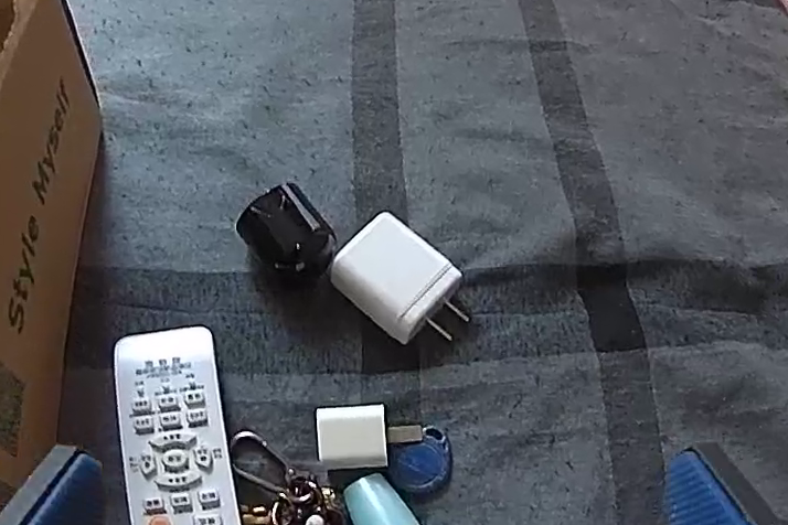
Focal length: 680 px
Operator: Making a two-panel strip of the white remote and the blue key fob arranged as they are in the photo, which panel goes on the right, the white remote or the blue key fob?
Robot: the blue key fob
Operator: If rows were numbered upward starting from the bottom edge, which of the blue key fob or the black plug would be in a higher-numbered row?
Robot: the black plug
Operator: Which direction, left or right, in the image should the blue key fob be carried to place it onto the black plug?
Robot: left
Operator: With col = 1 - int(2 * x / width), which index would the white remote get, column 1 or column 0?
Robot: column 1
Operator: Moving your eyes downward from the top of the picture, which do you hit first: the blue key fob or the black plug?
Robot: the black plug
